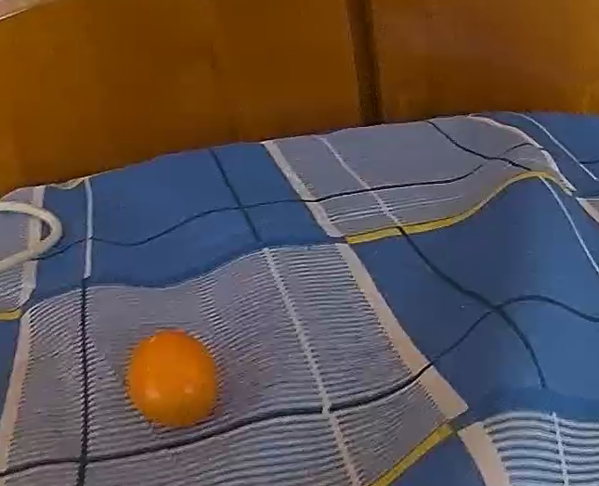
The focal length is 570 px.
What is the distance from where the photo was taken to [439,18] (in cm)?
44.0

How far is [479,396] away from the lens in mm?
184

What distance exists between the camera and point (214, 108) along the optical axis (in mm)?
430

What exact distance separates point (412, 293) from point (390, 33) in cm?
26.3

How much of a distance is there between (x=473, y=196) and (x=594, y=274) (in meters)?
0.091

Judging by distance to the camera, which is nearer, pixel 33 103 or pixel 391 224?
pixel 391 224

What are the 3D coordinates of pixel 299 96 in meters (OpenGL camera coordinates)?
(0.004, 0.116, -0.444)

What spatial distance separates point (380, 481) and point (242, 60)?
332mm

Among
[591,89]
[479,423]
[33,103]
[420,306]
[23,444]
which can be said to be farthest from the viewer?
[591,89]

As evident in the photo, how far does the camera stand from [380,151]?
396 mm

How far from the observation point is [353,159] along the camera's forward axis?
0.385m

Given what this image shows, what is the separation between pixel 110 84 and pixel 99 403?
0.882 feet

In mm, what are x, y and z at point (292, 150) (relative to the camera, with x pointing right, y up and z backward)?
(-3, 65, -401)

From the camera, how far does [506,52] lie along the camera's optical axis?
46.7 cm

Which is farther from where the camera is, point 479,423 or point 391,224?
point 391,224

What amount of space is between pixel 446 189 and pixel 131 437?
23.7cm

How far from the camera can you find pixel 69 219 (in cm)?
34.1

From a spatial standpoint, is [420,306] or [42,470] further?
[420,306]

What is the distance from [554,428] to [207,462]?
122 mm

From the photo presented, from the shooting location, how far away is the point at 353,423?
197 millimetres

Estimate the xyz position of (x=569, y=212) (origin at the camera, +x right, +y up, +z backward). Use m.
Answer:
(0.156, 0.026, -0.303)

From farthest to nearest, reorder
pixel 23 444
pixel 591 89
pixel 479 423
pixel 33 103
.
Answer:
1. pixel 591 89
2. pixel 33 103
3. pixel 23 444
4. pixel 479 423

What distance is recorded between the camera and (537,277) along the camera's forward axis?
0.244 m
